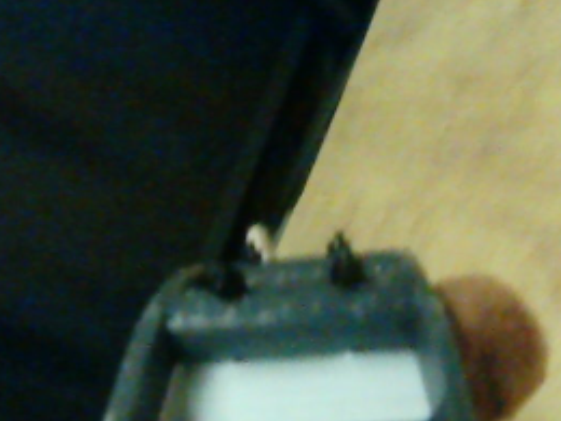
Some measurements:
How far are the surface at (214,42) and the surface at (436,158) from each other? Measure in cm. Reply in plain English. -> The direct distance between the surface at (214,42) and the surface at (436,158) works out to 31.0cm.
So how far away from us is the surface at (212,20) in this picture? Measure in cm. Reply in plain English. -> The surface at (212,20) has a depth from the camera of 56.5cm.
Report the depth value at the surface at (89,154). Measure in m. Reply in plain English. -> The surface at (89,154) has a depth from the camera of 0.530m.
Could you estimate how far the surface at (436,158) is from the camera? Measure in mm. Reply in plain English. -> Relative to the camera, the surface at (436,158) sits at a depth of 322mm.
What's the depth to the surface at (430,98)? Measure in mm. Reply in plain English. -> Relative to the camera, the surface at (430,98) sits at a depth of 365mm.
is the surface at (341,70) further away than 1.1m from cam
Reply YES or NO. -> NO
